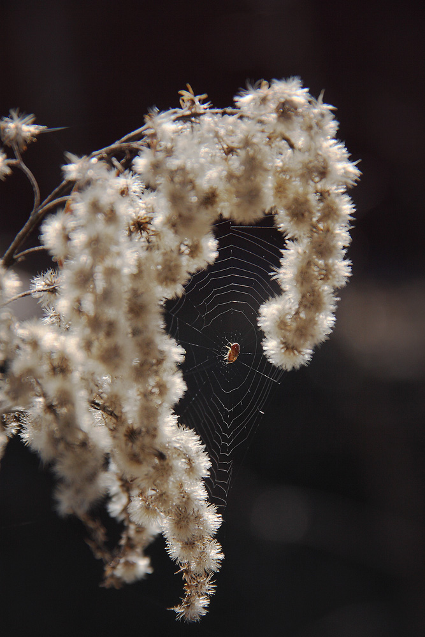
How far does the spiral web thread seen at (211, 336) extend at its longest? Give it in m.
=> 0.080 m.
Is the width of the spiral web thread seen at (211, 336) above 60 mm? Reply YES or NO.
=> NO.
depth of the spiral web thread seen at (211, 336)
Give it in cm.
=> 14.7 cm.
